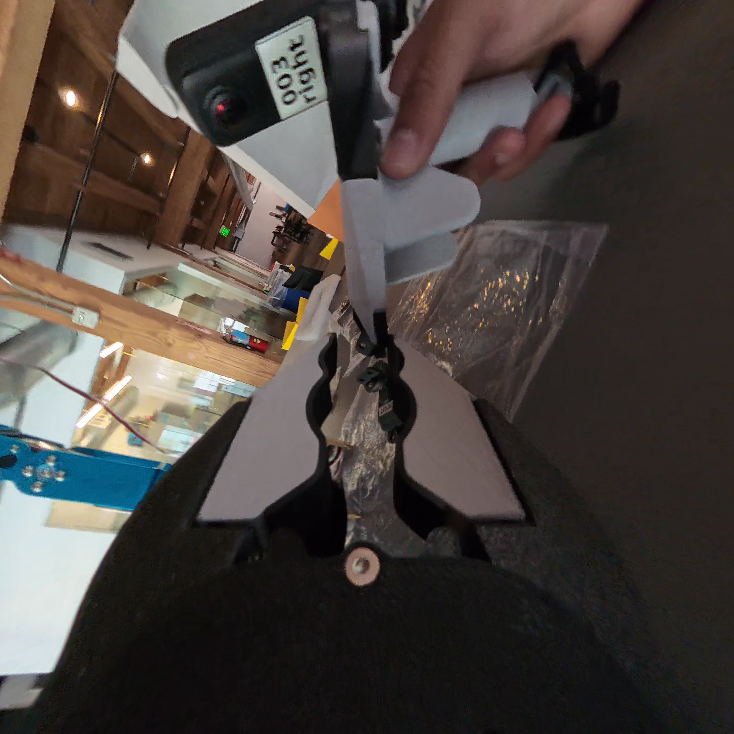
Input: Depth estimate for point <307, 276>, please.
Output: 202.3 cm.
Input: I want to know how far point <49, 342> is from point <20, 564>.
Output: 338.2 cm.
Input: dist point <209, 38> to point <534, 67>?
Output: 15.7 cm.
Input: Determine whether point <534, 67> is positioned at a distance of less than 30 cm from the camera.
Output: Yes.
Input: Say the depth of point <114, 483>.
Output: 18.9 cm.
Input: What's the depth of point <279, 107> in this frame?
Output: 17.8 cm.
